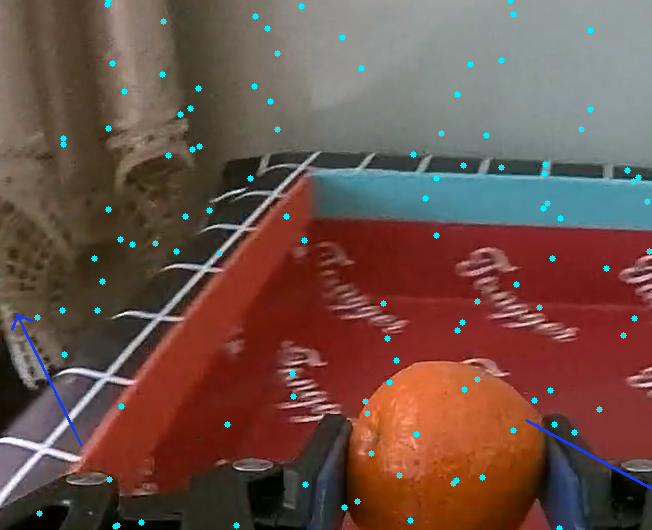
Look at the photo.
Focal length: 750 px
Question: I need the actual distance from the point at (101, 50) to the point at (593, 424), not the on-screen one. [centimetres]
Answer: 42.5 cm

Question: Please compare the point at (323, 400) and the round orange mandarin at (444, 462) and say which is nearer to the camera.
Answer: the round orange mandarin at (444, 462)

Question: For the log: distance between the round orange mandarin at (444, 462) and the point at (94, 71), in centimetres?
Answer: 47.9 cm

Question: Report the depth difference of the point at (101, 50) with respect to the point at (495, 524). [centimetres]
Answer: 39.2 cm

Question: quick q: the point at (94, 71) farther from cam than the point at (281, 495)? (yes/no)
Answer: yes

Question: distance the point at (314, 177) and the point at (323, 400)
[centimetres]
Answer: 9.5 cm

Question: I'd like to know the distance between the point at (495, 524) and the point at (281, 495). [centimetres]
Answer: 3.9 cm

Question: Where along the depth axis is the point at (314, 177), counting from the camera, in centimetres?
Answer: 31.2 cm

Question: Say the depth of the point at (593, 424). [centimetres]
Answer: 23.8 cm

